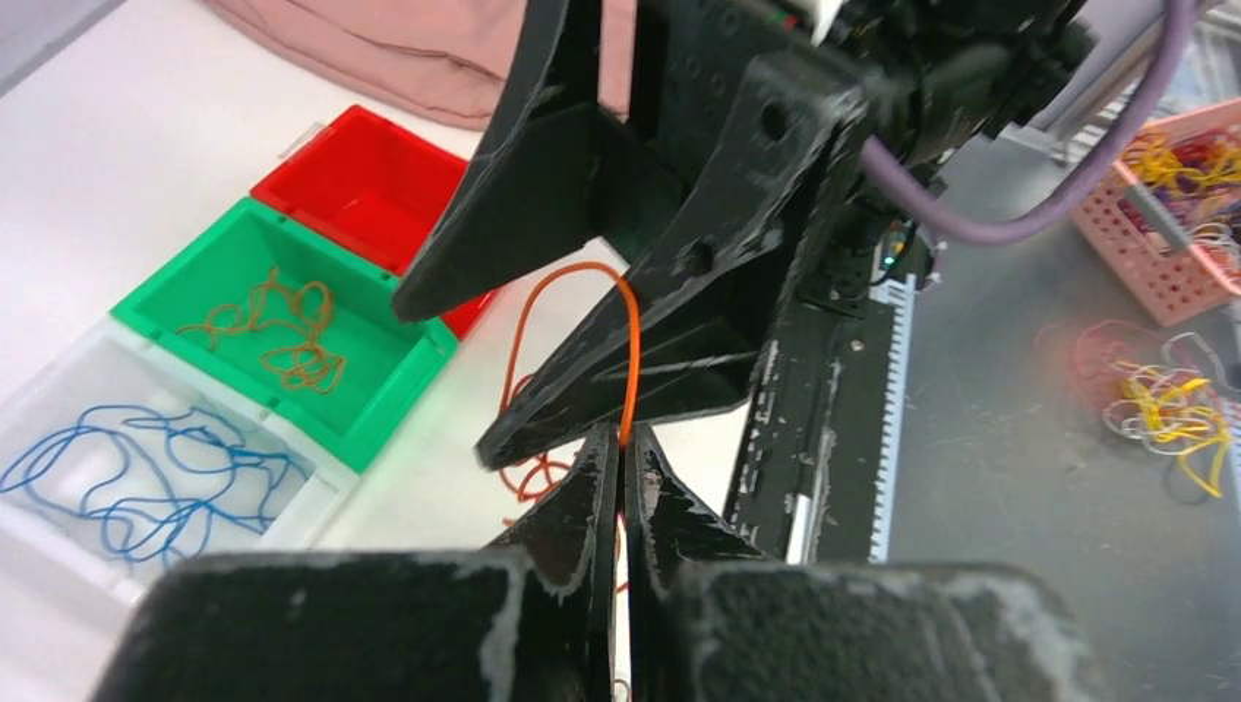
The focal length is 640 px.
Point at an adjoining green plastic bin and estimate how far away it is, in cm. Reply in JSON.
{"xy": [394, 351], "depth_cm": 49.9}
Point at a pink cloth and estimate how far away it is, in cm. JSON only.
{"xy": [420, 51], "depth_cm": 63.6}
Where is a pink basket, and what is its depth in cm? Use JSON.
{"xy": [1178, 281], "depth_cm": 63.6}
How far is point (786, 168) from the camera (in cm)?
12.6
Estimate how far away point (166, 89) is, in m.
0.581
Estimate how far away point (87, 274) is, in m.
0.487
